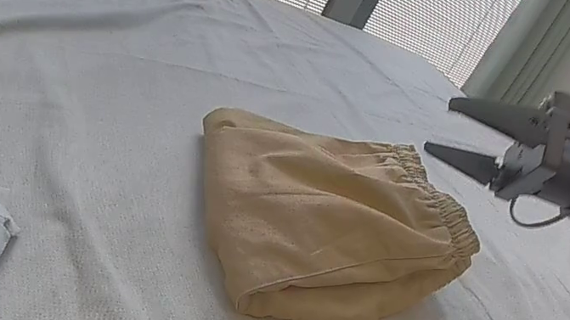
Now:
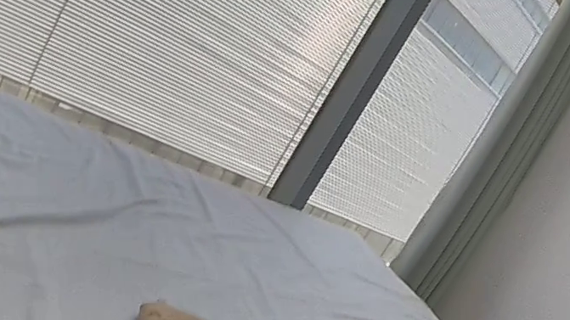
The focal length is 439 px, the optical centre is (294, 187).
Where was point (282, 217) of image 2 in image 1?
[346, 35]
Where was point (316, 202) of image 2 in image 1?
[379, 21]
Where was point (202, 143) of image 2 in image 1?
out of view
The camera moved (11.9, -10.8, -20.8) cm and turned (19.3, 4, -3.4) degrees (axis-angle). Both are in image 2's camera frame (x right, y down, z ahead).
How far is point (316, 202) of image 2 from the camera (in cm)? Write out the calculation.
Same point in image 1: (379, 21)
Lens distortion: too large to triangulate
Estimated depth ~ 182.5 cm
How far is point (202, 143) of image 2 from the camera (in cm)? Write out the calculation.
Same point in image 1: out of view, so can't triangulate
Estimated depth ~ 159.3 cm
